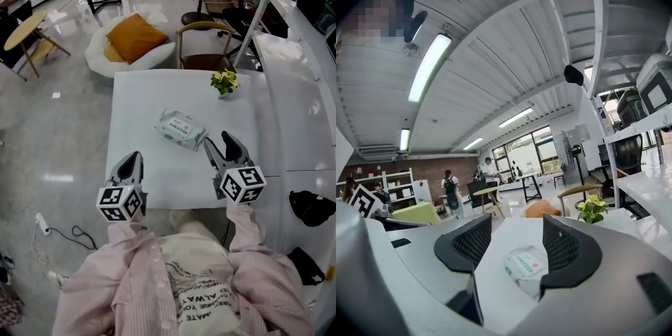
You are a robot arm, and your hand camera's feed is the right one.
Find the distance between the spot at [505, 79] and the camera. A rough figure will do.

1.7 meters

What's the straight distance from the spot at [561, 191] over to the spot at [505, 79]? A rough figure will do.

3.3 meters

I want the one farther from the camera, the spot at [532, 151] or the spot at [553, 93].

the spot at [532, 151]

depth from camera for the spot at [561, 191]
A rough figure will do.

2.6 meters

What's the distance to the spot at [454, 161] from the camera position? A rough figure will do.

5.1 meters

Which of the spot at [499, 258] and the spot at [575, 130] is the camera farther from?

the spot at [575, 130]

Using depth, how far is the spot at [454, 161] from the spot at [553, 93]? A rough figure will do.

5.3 meters

